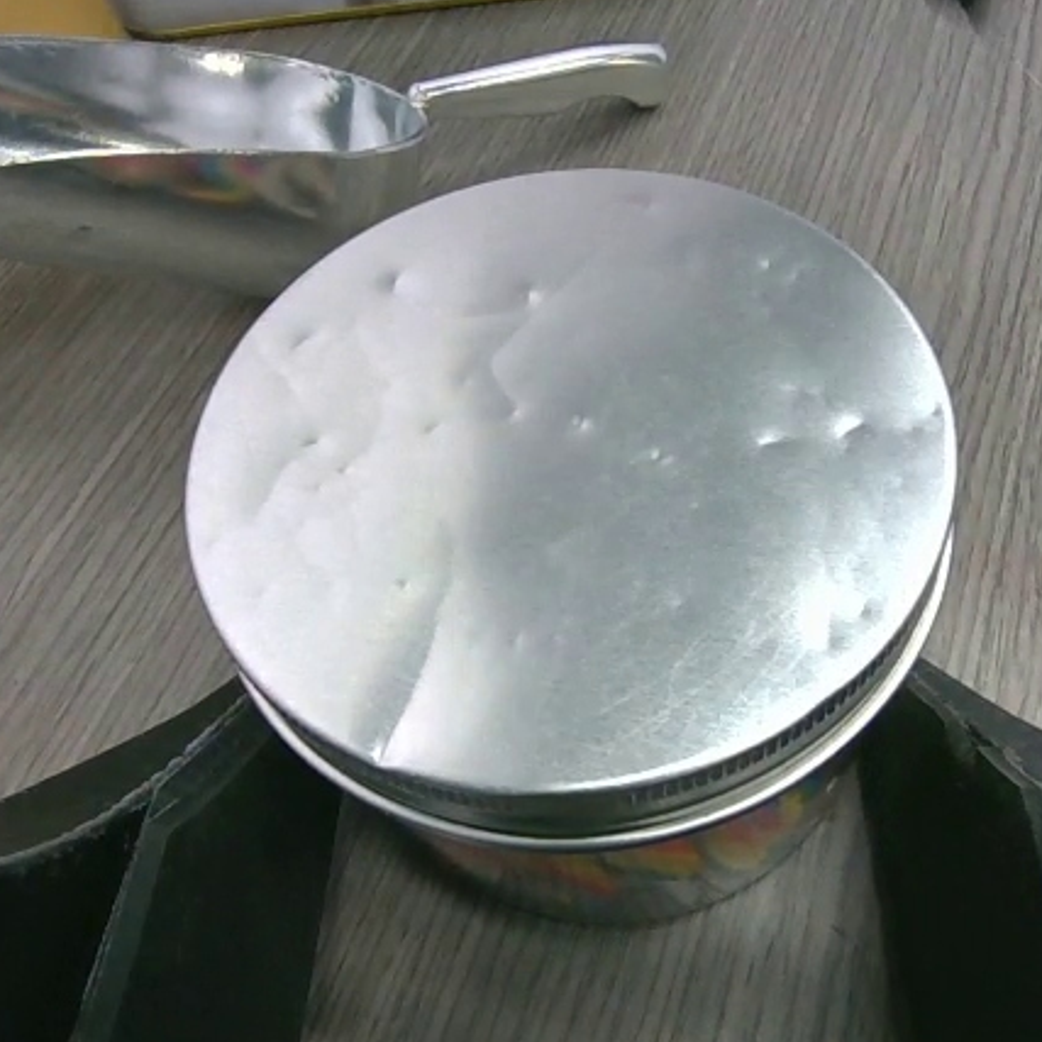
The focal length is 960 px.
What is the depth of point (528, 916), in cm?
13.8
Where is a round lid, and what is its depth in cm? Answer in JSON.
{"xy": [572, 491], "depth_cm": 9.5}
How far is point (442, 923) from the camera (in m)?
0.14
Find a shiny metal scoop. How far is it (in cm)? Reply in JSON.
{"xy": [220, 169], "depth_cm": 15.6}
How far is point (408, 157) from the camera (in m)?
0.18
